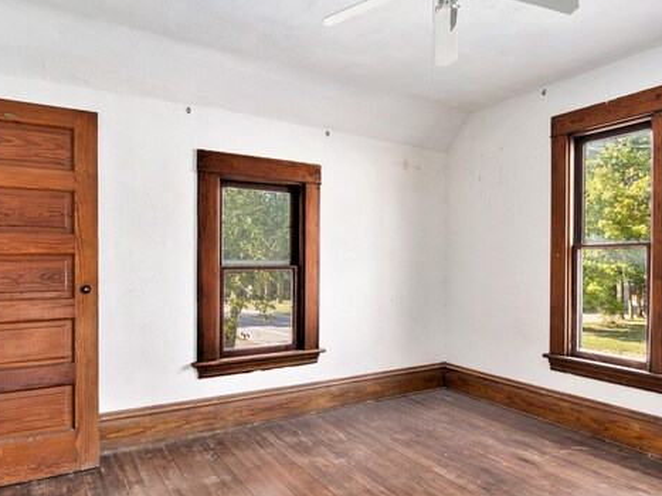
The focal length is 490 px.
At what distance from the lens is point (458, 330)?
15.8 feet

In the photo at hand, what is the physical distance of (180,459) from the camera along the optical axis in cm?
323

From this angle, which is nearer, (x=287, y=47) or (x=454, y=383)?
(x=287, y=47)

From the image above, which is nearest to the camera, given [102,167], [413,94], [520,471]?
[520,471]

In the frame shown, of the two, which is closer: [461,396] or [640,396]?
[640,396]

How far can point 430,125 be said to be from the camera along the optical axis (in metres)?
4.70

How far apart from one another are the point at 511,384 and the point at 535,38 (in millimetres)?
2791

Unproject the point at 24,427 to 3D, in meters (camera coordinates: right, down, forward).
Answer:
(-1.85, 1.09, 3.04)

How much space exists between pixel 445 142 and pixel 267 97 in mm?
1954

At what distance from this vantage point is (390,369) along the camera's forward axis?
469 cm

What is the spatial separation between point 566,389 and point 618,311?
29.5 inches

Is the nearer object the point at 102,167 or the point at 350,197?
the point at 102,167

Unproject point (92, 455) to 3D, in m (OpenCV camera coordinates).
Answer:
(-1.51, 1.33, 3.16)

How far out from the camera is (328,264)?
4410 mm

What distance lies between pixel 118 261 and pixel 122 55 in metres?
1.36

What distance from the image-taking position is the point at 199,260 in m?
3.81

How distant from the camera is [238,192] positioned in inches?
162

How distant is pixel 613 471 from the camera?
285 centimetres

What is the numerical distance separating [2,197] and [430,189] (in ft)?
11.7

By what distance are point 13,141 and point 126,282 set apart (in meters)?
1.10

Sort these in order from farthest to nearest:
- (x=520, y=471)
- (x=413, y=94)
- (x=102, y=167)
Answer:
(x=413, y=94) > (x=102, y=167) > (x=520, y=471)

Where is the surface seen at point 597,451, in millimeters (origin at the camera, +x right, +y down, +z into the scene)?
(1849, 1411, 3173)

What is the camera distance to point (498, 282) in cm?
441
